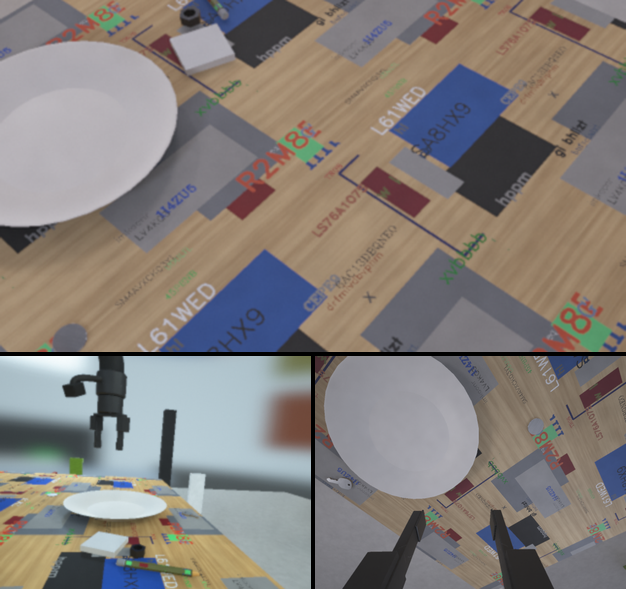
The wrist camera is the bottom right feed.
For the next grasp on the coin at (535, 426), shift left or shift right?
right
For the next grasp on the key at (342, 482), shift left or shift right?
left
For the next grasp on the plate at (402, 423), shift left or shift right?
left
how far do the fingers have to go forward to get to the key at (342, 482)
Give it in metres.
approximately 0.122 m
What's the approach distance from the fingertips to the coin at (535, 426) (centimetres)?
approximately 12.6 cm
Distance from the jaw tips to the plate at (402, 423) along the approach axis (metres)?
approximately 0.122 m
